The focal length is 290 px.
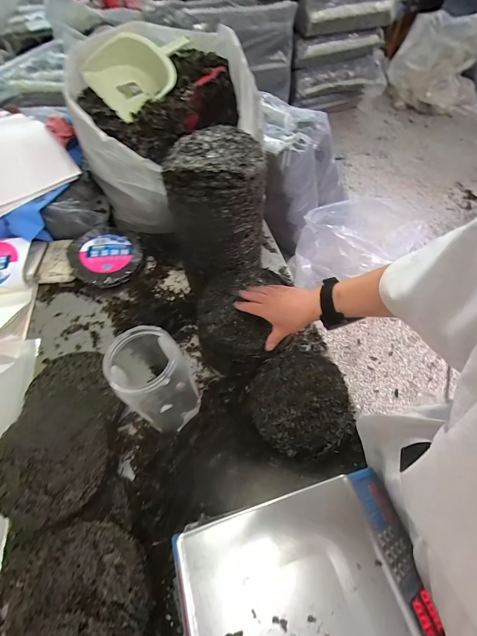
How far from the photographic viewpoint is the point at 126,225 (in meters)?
0.949

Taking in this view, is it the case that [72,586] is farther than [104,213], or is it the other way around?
[104,213]

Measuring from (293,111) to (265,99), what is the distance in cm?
15.5

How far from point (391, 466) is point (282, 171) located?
1.036 m

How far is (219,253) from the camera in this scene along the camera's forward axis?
638 millimetres

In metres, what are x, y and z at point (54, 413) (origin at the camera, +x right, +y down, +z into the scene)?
(-0.343, 0.179, 0.549)

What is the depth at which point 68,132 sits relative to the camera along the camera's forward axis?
2.928 feet

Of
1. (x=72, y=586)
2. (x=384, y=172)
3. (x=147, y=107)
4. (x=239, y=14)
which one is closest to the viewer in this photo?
(x=72, y=586)

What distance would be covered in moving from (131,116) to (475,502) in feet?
3.761

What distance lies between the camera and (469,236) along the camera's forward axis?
25.6cm

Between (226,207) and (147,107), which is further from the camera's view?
(147,107)

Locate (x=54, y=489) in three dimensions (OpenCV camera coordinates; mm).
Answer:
(-307, 287, 491)

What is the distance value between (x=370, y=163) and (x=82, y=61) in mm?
2127

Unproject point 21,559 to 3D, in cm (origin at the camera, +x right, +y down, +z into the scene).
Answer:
(-34.2, 38.2, 46.4)

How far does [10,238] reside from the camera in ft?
2.673

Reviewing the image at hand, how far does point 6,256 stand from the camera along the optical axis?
0.785 metres

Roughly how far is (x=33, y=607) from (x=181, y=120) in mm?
1137

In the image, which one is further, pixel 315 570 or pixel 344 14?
pixel 344 14

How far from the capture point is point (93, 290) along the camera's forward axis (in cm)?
81.1

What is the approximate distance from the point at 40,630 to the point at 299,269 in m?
1.266

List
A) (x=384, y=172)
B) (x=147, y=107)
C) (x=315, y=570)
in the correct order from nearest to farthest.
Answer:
(x=315, y=570) < (x=147, y=107) < (x=384, y=172)

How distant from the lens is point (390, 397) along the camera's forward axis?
4.225 ft

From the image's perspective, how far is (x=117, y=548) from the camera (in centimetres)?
43.8
